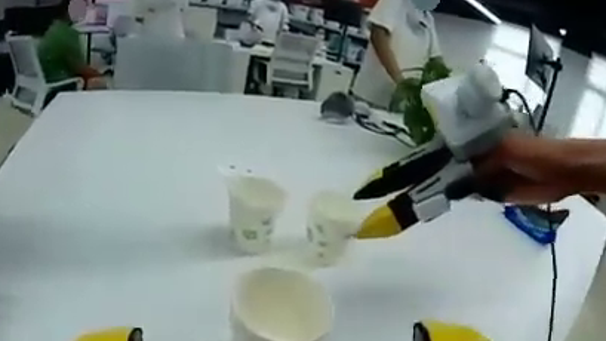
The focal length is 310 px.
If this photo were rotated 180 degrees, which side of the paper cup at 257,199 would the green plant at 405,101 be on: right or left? Left
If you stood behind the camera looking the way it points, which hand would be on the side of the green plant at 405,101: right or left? Right
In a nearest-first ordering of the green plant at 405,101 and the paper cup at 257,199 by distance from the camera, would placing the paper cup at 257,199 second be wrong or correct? Wrong
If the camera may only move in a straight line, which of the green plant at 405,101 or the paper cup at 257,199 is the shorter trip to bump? The paper cup
